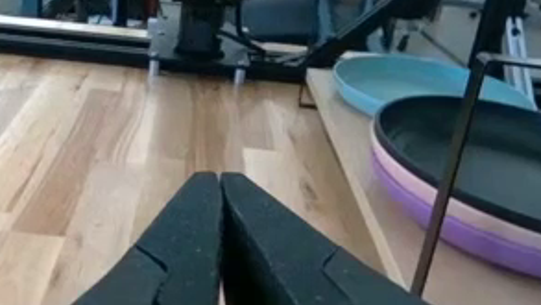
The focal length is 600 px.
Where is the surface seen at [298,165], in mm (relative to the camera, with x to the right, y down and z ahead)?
(23, 11, 564)

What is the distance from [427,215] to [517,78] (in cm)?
38.8

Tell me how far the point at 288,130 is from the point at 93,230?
0.873 ft

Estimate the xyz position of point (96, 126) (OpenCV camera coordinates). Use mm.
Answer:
(-169, -25, 565)

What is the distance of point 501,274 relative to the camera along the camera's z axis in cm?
38.3

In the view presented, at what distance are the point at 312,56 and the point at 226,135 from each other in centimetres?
21.3

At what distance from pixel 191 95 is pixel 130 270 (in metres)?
0.613

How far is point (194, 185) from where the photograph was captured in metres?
0.097

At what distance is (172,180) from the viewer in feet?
1.641

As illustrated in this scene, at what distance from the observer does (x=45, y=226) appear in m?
0.411

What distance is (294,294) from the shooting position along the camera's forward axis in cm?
6.6

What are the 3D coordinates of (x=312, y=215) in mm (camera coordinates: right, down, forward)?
(31, 48, 491)

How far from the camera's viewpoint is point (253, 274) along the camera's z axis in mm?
79

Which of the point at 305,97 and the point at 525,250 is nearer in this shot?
the point at 525,250

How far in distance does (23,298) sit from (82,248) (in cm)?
5.9

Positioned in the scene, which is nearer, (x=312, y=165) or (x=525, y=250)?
(x=525, y=250)

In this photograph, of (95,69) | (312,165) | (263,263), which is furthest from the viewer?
(95,69)

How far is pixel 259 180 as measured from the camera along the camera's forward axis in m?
0.526

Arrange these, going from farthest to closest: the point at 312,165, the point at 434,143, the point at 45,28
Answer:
the point at 45,28
the point at 312,165
the point at 434,143

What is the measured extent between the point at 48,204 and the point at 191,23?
0.351 m

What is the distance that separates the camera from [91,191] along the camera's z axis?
46.3cm

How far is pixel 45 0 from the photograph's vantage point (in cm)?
180.4
